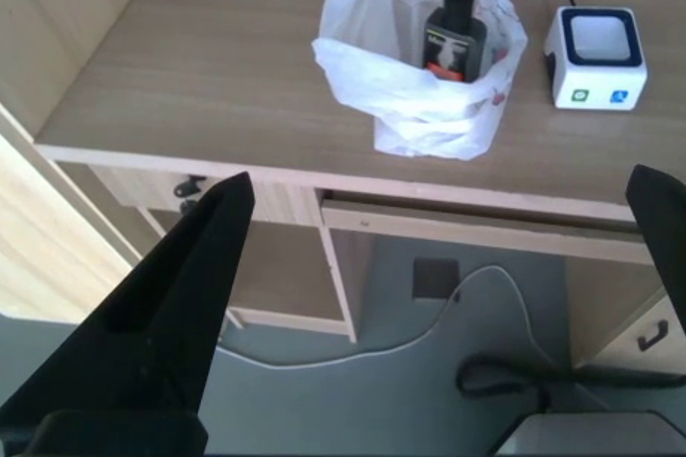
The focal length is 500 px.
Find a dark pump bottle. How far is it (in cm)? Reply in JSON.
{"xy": [454, 36], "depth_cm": 52.0}
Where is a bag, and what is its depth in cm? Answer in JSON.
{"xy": [438, 115], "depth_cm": 47.3}
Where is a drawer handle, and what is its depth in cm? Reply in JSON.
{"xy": [646, 344], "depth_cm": 84.6}
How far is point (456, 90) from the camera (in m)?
0.456
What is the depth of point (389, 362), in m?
1.143
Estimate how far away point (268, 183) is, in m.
0.595
